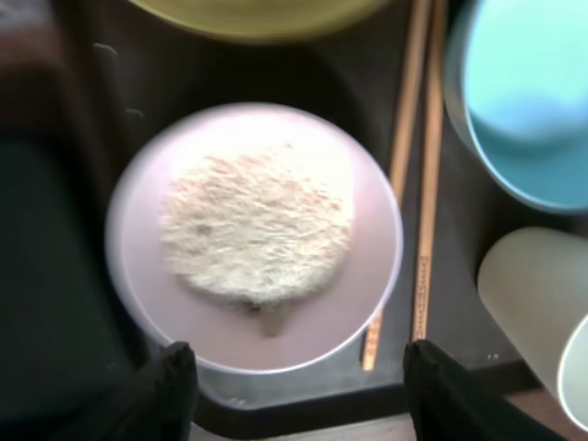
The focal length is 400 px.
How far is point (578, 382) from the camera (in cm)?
18.0
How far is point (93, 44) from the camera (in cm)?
17.9
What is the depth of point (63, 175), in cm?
19.5
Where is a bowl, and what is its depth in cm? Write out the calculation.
Pixel: (178, 317)
Endpoints: (254, 103), (254, 373)
Size in the image = 373 - 103 = 270 px
True size ≈ 13.6 cm
Distance from the camera = focal length · true size / size in the image = 400 · 13.6 / 270 = 20.1 cm
